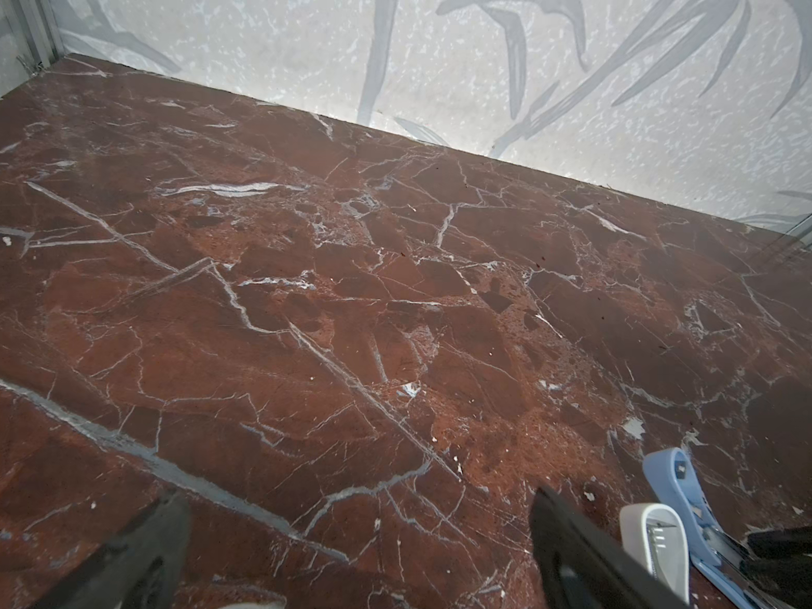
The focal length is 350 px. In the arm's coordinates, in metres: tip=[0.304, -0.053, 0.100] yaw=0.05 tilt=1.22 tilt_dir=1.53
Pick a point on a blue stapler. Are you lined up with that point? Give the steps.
Blue stapler: at (674, 480)
Where the gripper would land if lowered straight down: (306, 571)
Gap right in the picture ≈ 0.190 m
Gap up in the picture ≈ 0.036 m
Picture right, in the arm's axes = (cos(yaw), sin(yaw)) = (cos(0.05), sin(0.05)) = (0.999, 0.050)
Picture up, in the arm's axes = (-sin(yaw), cos(yaw)) = (-0.050, 0.999)
Move = gap right × picture right + gap up × picture up = 0.190 × (0.999, 0.050) + 0.036 × (-0.050, 0.999) = (0.188, 0.045) m
Goal = tip + move = (0.304, -0.053) + (0.188, 0.045) = (0.492, -0.008) m
Length of the move = √(0.188² + 0.045²) = 0.193 m
Lined up (within 0.02 m)? 0.193 ≥ 0.02, so no
